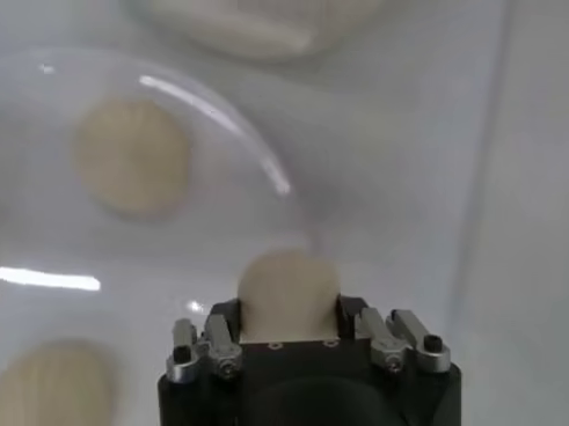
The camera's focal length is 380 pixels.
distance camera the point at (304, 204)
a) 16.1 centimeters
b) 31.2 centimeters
b
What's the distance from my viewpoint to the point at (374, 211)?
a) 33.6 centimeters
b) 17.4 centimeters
a
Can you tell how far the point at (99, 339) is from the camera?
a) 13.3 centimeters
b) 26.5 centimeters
b
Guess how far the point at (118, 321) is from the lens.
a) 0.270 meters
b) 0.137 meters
a
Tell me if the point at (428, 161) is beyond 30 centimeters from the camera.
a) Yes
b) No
a
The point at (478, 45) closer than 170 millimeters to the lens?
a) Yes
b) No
b
